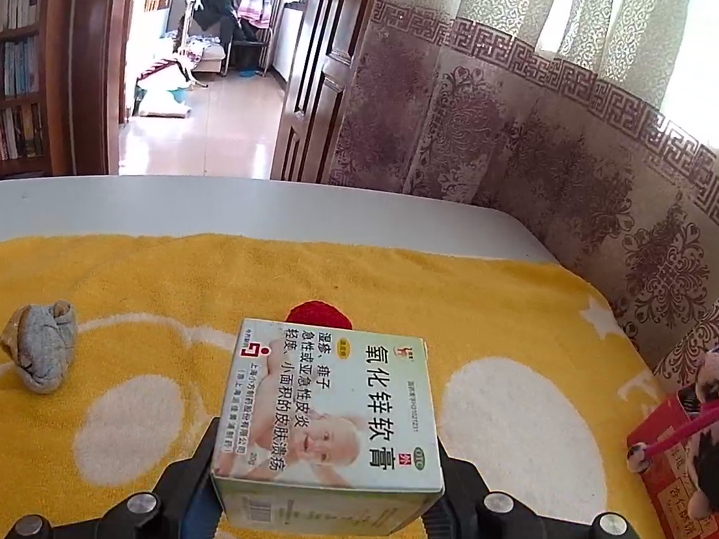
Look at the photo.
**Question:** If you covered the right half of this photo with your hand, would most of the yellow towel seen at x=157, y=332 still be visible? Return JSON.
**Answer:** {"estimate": "yes"}

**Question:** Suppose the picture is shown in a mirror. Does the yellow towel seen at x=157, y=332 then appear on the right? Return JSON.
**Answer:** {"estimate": "yes"}

